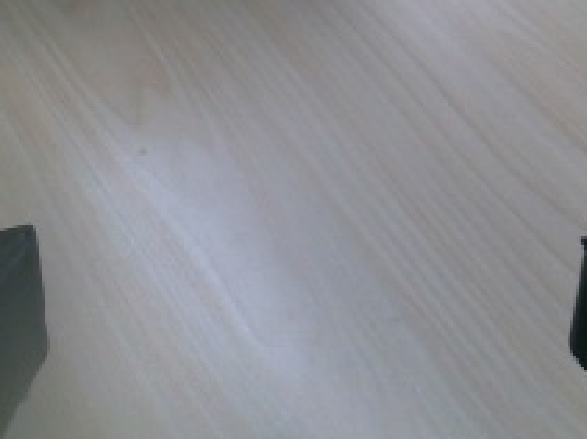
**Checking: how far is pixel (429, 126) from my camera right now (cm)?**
Maybe 27.8 cm.

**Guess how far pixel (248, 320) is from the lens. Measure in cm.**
23.1 cm, roughly.

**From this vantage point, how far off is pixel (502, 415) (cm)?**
Roughly 22.2 cm from the viewpoint.

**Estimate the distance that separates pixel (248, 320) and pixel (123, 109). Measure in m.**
My estimate is 0.114 m.

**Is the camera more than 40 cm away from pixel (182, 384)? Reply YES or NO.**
NO.

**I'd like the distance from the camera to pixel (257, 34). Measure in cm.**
Estimated at 29.6 cm.

